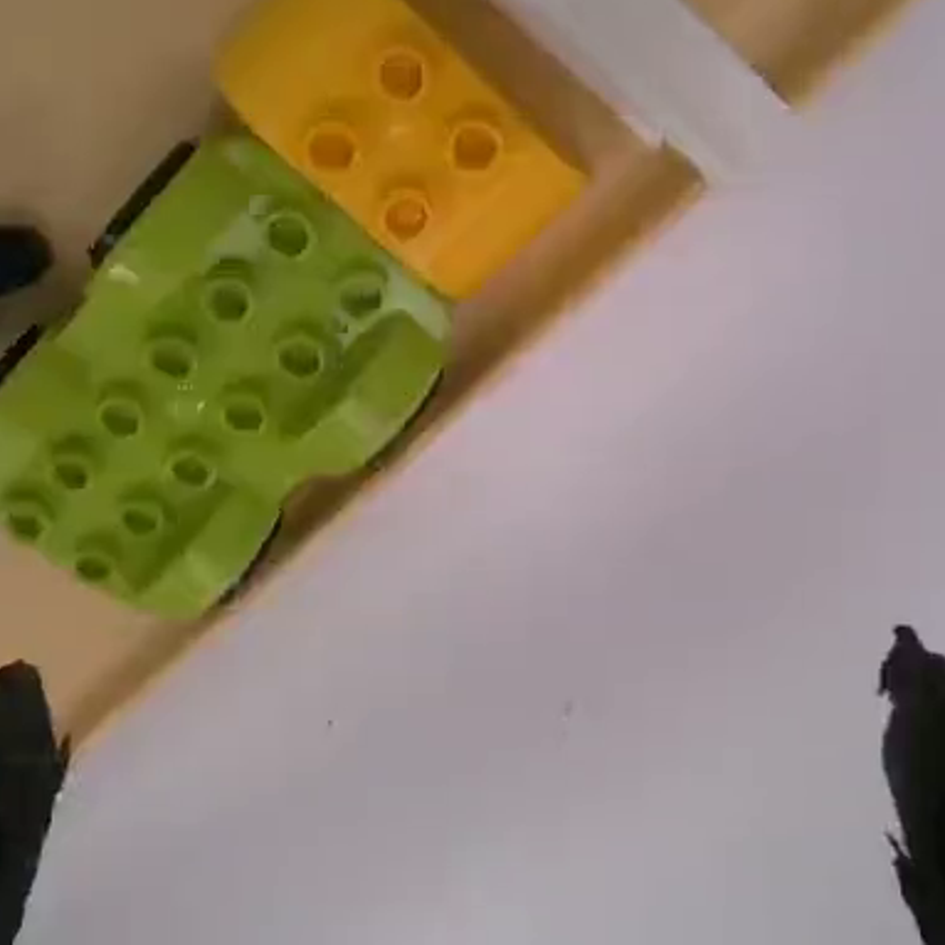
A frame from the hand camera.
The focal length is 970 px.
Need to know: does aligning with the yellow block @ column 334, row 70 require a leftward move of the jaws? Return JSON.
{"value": true}
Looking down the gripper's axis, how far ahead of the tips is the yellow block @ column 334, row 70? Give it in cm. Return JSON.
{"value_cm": 9.3}
